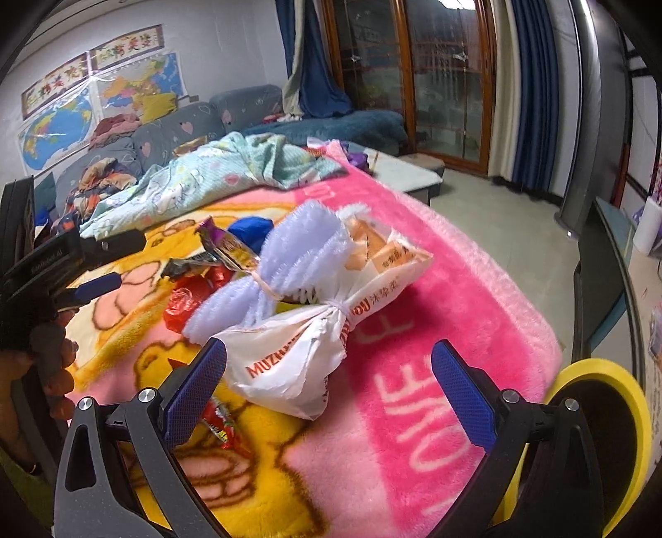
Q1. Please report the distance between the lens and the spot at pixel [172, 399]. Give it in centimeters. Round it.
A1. around 6 centimeters

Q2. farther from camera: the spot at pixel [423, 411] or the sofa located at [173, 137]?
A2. the sofa located at [173, 137]

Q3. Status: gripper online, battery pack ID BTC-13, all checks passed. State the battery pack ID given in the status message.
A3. BTC-13

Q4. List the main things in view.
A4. Gripper jaws, plastic bags, snack wrappers, plush blanket, sofa, wall maps, curtains, glass-paned wooden doors, bin

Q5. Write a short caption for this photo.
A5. A gripper reaches toward a pile of bags and wrappers on a colourful plush blanket in a living room.

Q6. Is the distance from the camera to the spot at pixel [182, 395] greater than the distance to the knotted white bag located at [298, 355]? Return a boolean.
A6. false

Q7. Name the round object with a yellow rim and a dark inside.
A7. A bin

